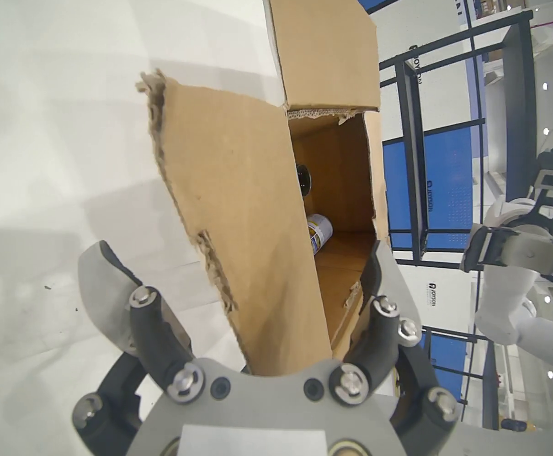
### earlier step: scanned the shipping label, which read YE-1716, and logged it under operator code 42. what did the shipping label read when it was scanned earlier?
the shipping label read YE-1716.

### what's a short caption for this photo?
gripper reaching toward an open box

### When you look at this photo, can you tell me which of the two, point column 396, row 1 or point column 62, row 87, is positioned farther away from the camera that took it? Answer in a sentence.
Seen from the camera, of point column 396, row 1 and point column 62, row 87 the further one is point column 396, row 1.

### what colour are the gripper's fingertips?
grey

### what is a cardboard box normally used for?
it's normally used for storing, packing or shipping things.

### What's the distance from my viewpoint to the point at column 319, row 230? Answer in a sentence.
From the lens, the point at column 319, row 230 is about 39.9 centimeters away.

### From the camera, how far is point column 45, row 206? Answer in a sentence.
In camera coordinates, point column 45, row 206 has a depth of 16.1 centimeters.

### How far does point column 132, row 260 lie from the point of view of this shot? Answer in a sentence.
The picture puts point column 132, row 260 at a depth of 21.2 centimeters.

